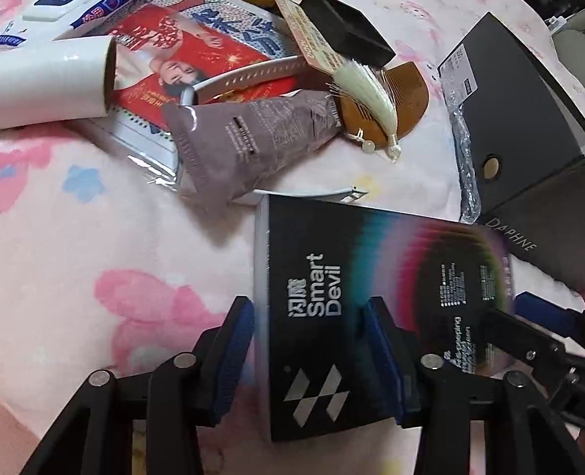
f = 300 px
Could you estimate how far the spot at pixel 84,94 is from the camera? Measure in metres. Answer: about 0.097 metres
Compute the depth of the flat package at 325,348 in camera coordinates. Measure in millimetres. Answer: about 114 millimetres
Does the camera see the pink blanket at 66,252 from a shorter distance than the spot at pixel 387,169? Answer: yes
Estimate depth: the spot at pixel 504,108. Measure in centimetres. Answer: about 18.0 centimetres
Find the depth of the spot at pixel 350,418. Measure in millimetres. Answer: about 109 millimetres
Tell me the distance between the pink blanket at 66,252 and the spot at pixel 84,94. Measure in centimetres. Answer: about 6.8 centimetres
